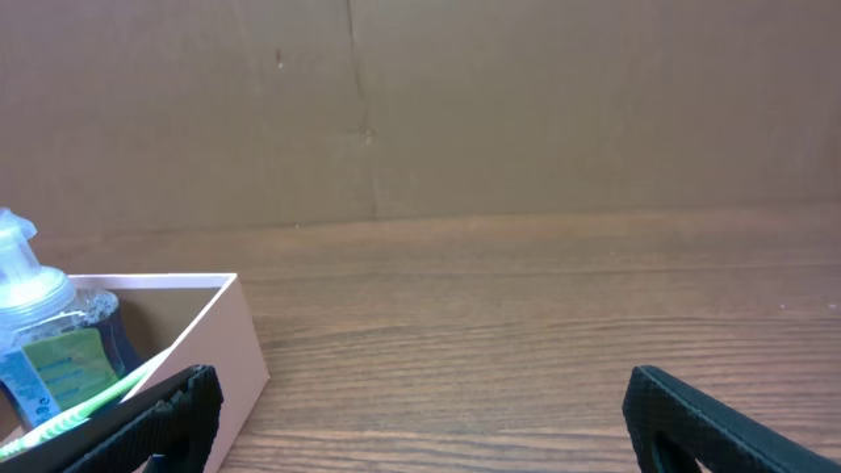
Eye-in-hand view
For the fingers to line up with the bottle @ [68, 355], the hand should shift 9.3 in to the left.
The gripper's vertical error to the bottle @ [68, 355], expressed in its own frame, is 4.8 in down.
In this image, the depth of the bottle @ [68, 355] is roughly 11.2 in.
